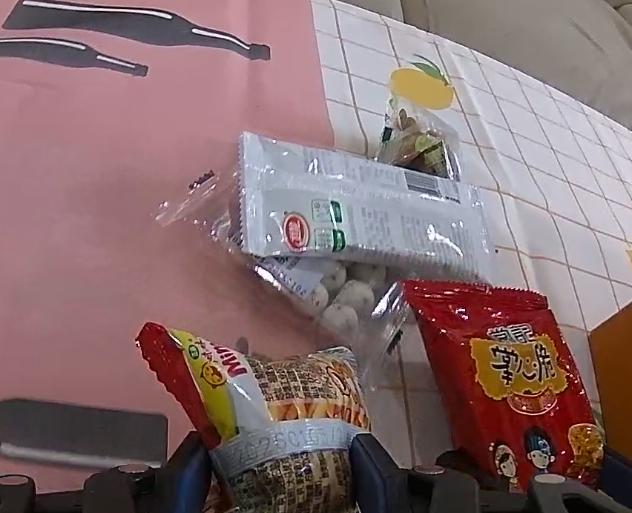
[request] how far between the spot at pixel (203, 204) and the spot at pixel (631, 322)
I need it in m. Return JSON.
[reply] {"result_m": 0.246}
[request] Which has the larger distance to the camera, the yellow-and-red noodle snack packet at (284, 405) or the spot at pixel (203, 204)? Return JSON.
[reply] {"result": "spot at pixel (203, 204)"}
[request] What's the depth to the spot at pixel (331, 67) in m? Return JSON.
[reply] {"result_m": 0.372}
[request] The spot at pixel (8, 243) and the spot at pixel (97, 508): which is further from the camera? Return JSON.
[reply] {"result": "spot at pixel (8, 243)"}
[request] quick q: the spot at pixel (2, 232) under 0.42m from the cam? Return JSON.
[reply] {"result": true}
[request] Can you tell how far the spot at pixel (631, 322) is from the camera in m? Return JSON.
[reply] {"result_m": 0.285}
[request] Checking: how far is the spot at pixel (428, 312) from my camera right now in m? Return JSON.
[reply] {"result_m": 0.227}
